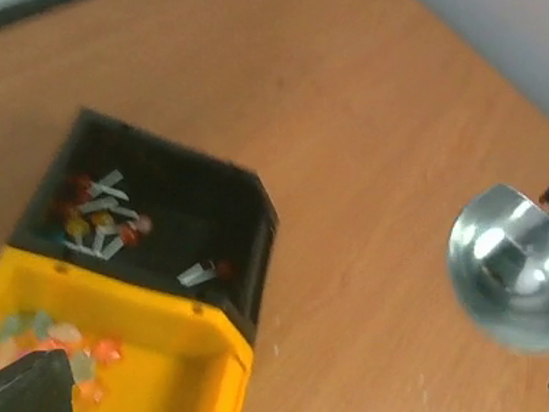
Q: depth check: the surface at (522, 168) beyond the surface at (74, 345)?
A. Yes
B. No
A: A.
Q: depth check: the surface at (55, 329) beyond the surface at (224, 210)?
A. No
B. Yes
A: A.
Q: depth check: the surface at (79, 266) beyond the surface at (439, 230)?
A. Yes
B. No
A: B.
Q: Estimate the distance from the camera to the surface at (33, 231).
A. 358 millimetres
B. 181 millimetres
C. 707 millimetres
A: A.
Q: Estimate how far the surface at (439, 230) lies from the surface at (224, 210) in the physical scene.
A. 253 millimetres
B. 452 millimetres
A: A.
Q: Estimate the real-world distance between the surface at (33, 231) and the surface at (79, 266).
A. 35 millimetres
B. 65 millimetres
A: A.
